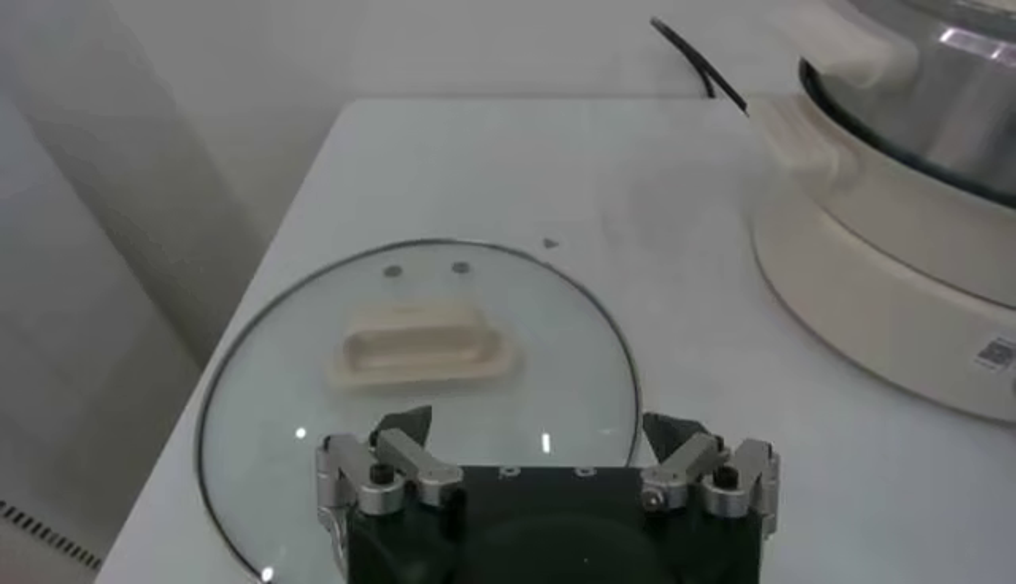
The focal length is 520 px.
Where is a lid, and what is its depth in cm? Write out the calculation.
Position in the image: (438, 322)
Opposite edges: (199, 476), (604, 314)
Span in pixels = √((604 - 199)² + (476 - 314)²) = 436 px
Physical span ≈ 28.4 cm
Depth = focal length × physical span / span in pixels = 520 × 28.4 / 436 = 33.9 cm
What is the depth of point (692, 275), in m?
0.427
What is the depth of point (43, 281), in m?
0.550
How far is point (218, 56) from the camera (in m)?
0.598
